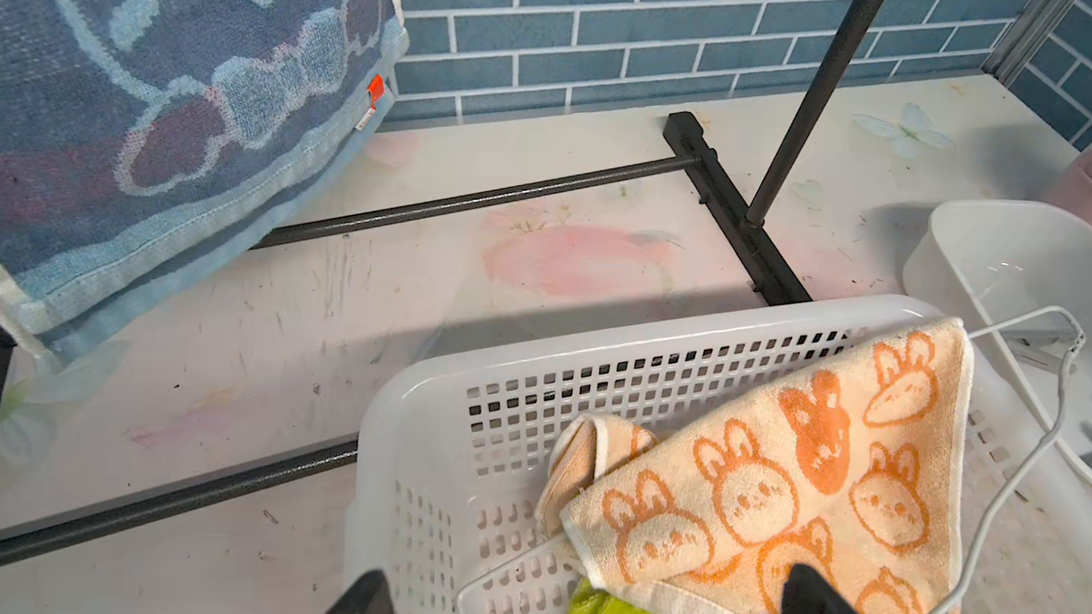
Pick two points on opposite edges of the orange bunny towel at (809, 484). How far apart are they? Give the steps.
Real span ≈ 23.2 cm
Endpoints: (552, 469), (959, 493)
Apparent span = √((959 − 552)² + (493 − 469)²) = 408 px
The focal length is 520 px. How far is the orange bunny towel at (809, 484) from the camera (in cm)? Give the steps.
Distance = focal length × real span / apparent span = 520 × 23.2 / 408 = 29.6 cm
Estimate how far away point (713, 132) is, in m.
0.566
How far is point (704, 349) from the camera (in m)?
0.310
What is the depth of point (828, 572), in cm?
28.3
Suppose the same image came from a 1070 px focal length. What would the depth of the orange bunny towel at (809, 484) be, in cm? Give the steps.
Distance = focal length × real span / apparent span = 1070 × 23.2 / 408 = 60.8 cm
